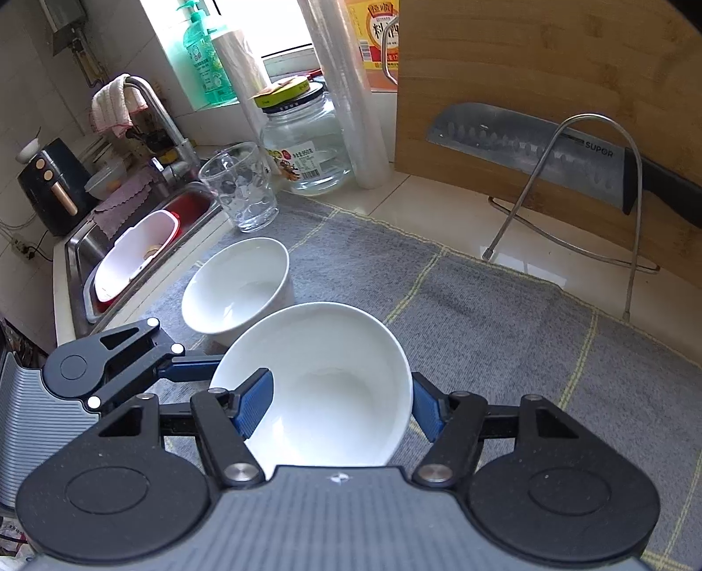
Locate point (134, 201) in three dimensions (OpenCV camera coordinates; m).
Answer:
(-0.674, -0.275, 0.850)

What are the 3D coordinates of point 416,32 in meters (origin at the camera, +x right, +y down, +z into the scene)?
(0.062, -0.231, 0.230)

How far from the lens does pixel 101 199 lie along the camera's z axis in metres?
0.82

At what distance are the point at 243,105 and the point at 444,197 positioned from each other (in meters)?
0.32

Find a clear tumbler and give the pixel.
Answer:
(240, 188)

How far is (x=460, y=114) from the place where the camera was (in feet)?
0.79

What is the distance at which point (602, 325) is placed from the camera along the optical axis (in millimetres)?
210

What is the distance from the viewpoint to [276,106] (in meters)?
0.35

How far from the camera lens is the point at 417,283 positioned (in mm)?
285

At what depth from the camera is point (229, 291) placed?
0.31 m

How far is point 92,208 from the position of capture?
810 mm

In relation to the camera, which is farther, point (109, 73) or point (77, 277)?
point (109, 73)

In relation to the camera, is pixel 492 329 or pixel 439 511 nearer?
pixel 439 511

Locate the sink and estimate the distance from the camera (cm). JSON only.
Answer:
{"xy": [86, 245], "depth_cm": 73.6}

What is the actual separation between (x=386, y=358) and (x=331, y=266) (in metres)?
0.19

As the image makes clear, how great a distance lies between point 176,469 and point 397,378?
103mm

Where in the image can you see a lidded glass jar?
(307, 144)

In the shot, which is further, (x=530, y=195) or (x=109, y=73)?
(x=109, y=73)

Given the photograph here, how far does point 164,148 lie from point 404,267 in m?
0.88

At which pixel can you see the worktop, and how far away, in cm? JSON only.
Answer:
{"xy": [443, 219], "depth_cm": 33.5}

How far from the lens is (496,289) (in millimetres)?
260
